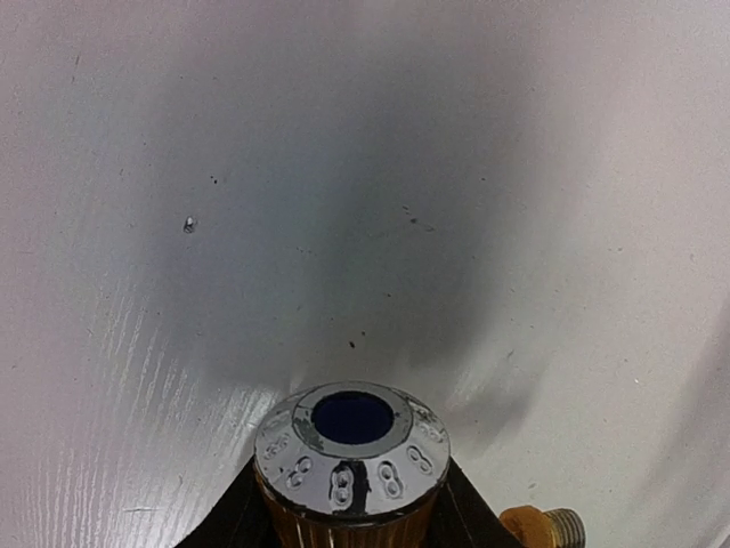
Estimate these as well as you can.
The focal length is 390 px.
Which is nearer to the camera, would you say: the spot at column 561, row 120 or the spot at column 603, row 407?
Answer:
the spot at column 561, row 120
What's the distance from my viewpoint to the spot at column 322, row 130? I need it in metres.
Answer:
~0.099 m
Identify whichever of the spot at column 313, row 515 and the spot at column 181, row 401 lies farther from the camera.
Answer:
the spot at column 181, row 401
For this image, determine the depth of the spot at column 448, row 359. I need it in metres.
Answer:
~0.121 m
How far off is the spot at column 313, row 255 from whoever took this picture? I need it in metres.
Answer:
~0.107 m
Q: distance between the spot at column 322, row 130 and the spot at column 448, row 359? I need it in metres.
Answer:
~0.080 m
